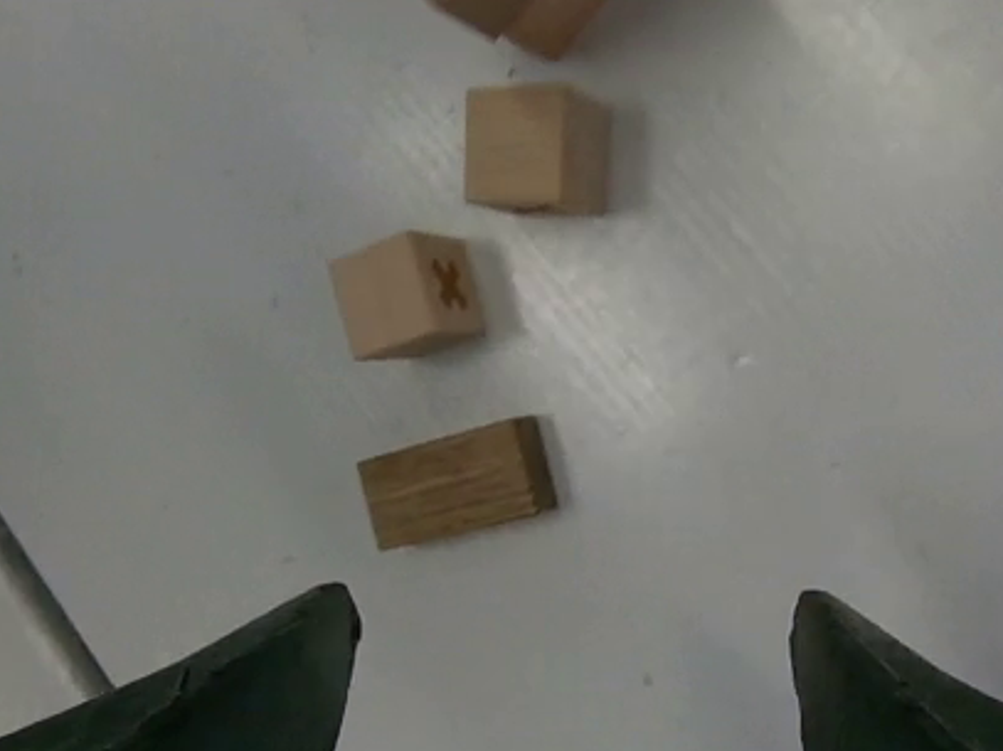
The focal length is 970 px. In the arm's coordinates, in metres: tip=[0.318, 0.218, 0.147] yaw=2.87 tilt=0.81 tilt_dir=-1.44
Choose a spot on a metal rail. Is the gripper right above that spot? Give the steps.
Metal rail: pixel (1, 540)
Spot straight below the gripper: (774, 492)
Offset right in the image ≈ -0.323 m
Offset up in the image ≈ -0.038 m
Image right, in the arm's axes = (cos(yaw), sin(yaw)) = (cos(2.87), sin(2.87)) = (-0.963, 0.268)
Image up, in the arm's axes = (-sin(yaw), cos(yaw)) = (-0.268, -0.963)
Move = offset right × image right + offset up × image up = -0.323 × (-0.963, 0.268) + (-0.038) × (-0.268, -0.963) = (0.321, -0.050) m
New position = tip + move = (0.318, 0.218) + (0.321, -0.050) = (0.639, 0.168) m
Distance to move = √(0.321² + (-0.050)²) = 0.325 m
Lined up (within 0.02 m)? 0.325 ≥ 0.02, so no
